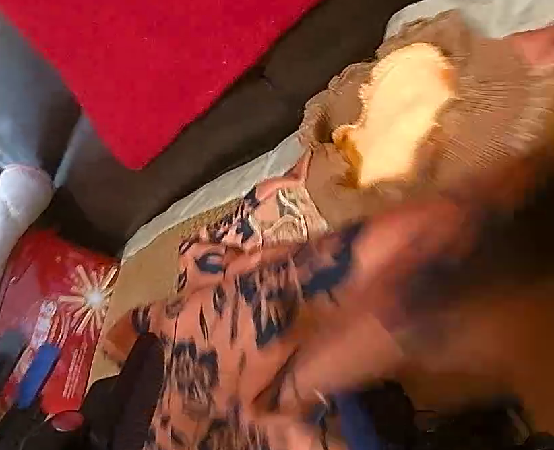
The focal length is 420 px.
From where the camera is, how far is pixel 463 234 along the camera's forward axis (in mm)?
104

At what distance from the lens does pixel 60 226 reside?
67.2 cm

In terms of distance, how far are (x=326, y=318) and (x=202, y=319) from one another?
8.9 centimetres

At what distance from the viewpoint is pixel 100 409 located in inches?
3.15

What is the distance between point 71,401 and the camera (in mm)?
589

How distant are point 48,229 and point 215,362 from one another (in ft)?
1.921

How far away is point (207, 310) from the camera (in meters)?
0.196

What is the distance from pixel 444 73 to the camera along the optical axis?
12.5 cm

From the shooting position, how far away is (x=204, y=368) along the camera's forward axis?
0.610ft

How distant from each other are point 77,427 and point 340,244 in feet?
0.312

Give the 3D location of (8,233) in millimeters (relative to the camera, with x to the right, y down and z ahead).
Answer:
(-432, 13, 566)

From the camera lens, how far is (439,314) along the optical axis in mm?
105

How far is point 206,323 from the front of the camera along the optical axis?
19.4 centimetres

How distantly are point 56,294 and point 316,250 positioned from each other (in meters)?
0.616

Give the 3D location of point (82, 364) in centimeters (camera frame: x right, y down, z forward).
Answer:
(-32.6, 23.8, 61.5)

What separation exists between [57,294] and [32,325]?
0.071 m

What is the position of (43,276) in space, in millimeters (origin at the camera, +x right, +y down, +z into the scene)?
(-387, 86, 605)

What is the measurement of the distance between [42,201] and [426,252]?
2.198 feet
